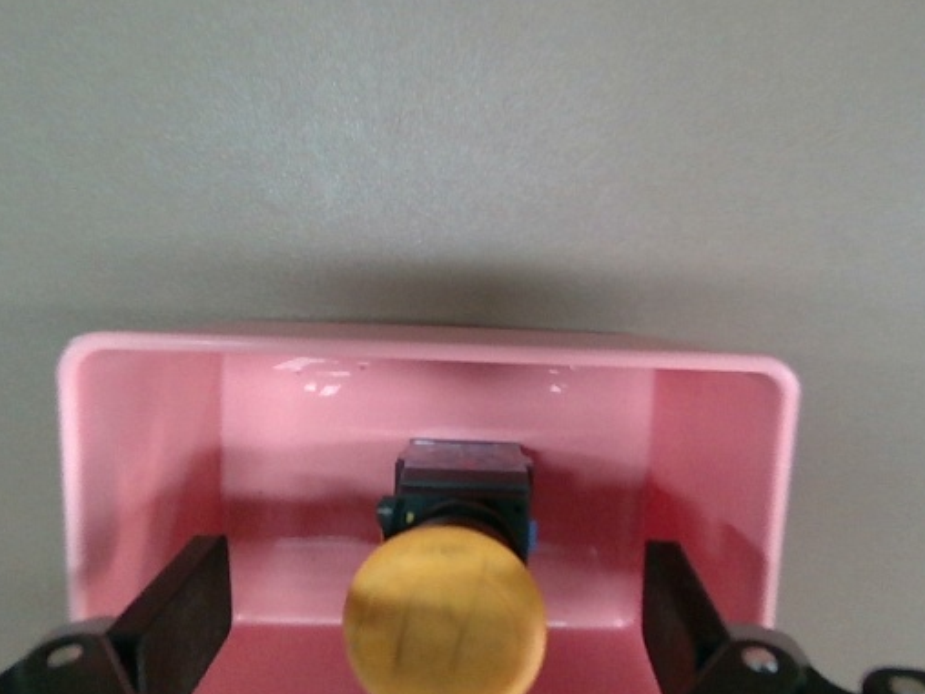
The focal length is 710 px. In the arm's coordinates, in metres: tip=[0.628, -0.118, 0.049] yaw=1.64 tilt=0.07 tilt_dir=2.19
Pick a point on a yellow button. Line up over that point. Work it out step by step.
Yellow button: at (445, 609)
Going straight down, the gripper lands at: (442, 558)
Offset right in the picture ≈ 0.001 m
Offset up in the picture ≈ 0.006 m (measured parallel to the ground, though from here the point appears below the landing spot)
Picture right, in the arm's axes = (cos(yaw), sin(yaw)) = (cos(1.64), sin(1.64)) = (-0.069, 0.998)
Picture up, in the arm's axes = (-sin(yaw), cos(yaw)) = (-0.998, -0.069)
Move = offset right × picture right + offset up × picture up = 0.001 × (-0.069, 0.998) + 0.006 × (-0.998, -0.069) = (-0.006, 0.001) m
Goal = tip + move = (0.628, -0.118) + (-0.006, 0.001) = (0.622, -0.117) m
Length of the move = √((-0.006)² + 0.001²) = 0.006 m
Lined up already (within 0.02 m)? 0.006 < 0.02, so yes
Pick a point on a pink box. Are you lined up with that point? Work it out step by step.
Pink box: at (255, 434)
Going straight down, the gripper lands at: (442, 558)
Offset right in the picture ≈ -0.054 m
Offset up in the picture ≈ 0.018 m
Picture right, in the arm's axes = (cos(yaw), sin(yaw)) = (cos(1.64), sin(1.64)) = (-0.069, 0.998)
Picture up, in the arm's axes = (-sin(yaw), cos(yaw)) = (-0.998, -0.069)
Move = offset right × picture right + offset up × picture up = -0.054 × (-0.069, 0.998) + 0.018 × (-0.998, -0.069) = (-0.014, -0.055) m
Goal = tip + move = (0.628, -0.118) + (-0.014, -0.055) = (0.614, -0.173) m
Length of the move = √((-0.014)² + (-0.055)²) = 0.057 m
Lined up (within 0.02 m)? 0.057 ≥ 0.02, so no
